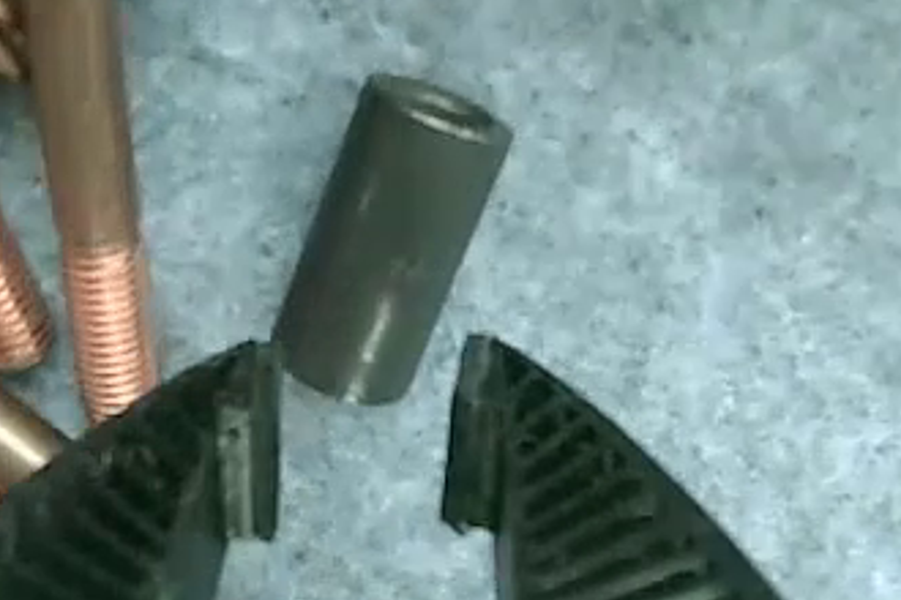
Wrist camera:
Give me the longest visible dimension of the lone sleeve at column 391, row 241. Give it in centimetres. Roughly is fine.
It's 4 cm long.

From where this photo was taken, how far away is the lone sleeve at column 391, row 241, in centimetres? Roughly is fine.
I'd estimate 13 cm.

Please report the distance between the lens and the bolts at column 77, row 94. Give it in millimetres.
The depth is 129 mm.

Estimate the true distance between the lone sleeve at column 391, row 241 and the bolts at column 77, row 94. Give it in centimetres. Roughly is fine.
Straight line: 4 cm.

